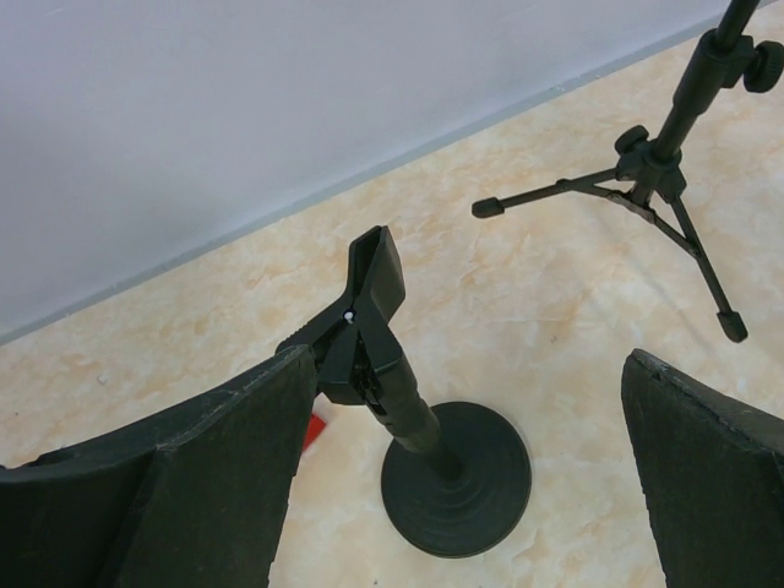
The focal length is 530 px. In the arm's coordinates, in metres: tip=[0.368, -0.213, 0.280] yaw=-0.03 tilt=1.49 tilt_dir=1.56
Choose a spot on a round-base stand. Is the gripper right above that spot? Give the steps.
Round-base stand: at (455, 486)
Spot straight below the gripper: (532, 541)
Error right in the image: about -0.050 m
Error up in the image: about 0.034 m
Image right, in the arm's axes = (cos(yaw), sin(yaw)) = (cos(-0.03), sin(-0.03)) = (1.000, -0.030)
Image up, in the arm's axes = (-sin(yaw), cos(yaw)) = (0.030, 1.000)
Move = error right * image right + error up * image up = -0.050 * (1.000, -0.030) + 0.034 * (0.030, 1.000) = (-0.049, 0.036) m
New position = tip + move = (0.368, -0.213) + (-0.049, 0.036) = (0.319, -0.177) m
Length of the move = sqrt((-0.049)^2 + 0.036^2) = 0.061 m
Lined up (within 0.02 m)? 0.061 >= 0.02, so no
